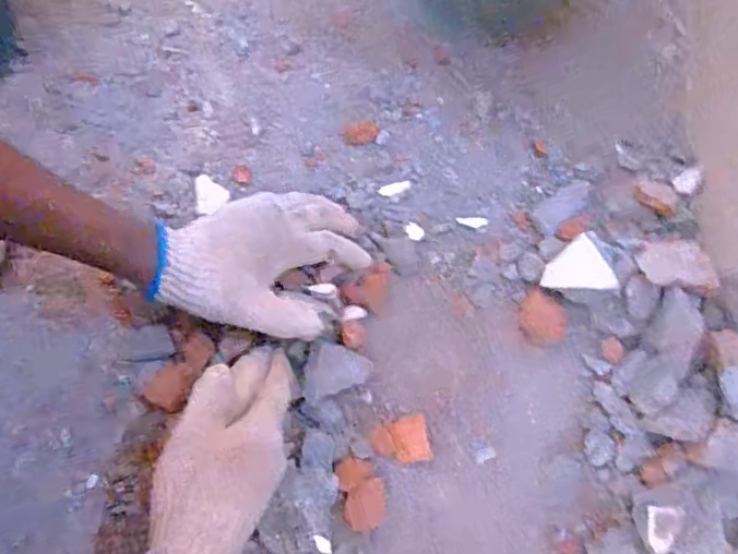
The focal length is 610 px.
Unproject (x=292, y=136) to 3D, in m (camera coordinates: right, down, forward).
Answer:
(-0.077, -0.140, 0.606)

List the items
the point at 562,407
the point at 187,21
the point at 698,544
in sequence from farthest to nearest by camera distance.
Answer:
the point at 187,21, the point at 562,407, the point at 698,544

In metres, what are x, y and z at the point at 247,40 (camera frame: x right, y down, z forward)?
(-0.126, -0.245, 0.627)

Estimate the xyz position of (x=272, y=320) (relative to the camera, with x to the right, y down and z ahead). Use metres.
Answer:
(-0.077, 0.035, 0.486)

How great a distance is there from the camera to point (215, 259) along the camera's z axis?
48.3cm

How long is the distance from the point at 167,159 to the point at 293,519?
35.5cm

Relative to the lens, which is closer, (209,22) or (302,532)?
(302,532)

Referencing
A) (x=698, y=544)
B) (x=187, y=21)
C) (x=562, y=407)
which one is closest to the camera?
(x=698, y=544)

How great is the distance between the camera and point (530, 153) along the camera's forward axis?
0.62 m

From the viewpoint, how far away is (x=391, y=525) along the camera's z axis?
21.07 inches

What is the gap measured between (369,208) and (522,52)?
24.8 centimetres

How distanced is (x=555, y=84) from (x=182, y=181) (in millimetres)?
399

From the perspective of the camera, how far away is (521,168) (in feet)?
2.02

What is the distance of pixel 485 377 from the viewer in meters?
0.57

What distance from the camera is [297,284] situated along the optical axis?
0.52 metres

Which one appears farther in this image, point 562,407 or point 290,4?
point 290,4

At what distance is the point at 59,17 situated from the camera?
0.61 meters

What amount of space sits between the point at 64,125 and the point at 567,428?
557 mm

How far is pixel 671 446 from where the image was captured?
51.8cm

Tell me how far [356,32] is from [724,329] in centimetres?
45.7

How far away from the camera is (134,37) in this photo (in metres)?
0.62

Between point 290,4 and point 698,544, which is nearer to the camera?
point 698,544

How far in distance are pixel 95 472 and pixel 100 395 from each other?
66 mm
